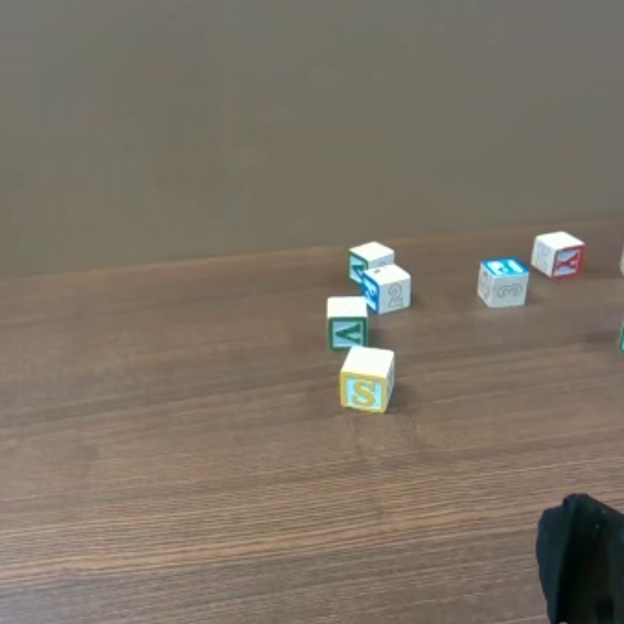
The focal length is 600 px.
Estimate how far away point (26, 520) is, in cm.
33.2
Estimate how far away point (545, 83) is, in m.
0.57
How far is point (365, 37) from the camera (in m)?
0.54
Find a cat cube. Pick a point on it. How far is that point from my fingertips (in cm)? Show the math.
Where the fingertips would meet: at (262, 528), depth ~ 9.5 cm
Cat cube: at (367, 370), depth ~ 38.0 cm
Forward = object depth - fingertip depth = 38.0 - 9.5 = 28.5 cm
Right of the fingertips ~ 6.3 cm
Down from the fingertips ~ 0.1 cm
Straight-line distance = sqrt(forward**2 + right**2 + down**2) = sqrt(28.5**2 + 6.3**2 + 0.1**2) = 29.2 cm
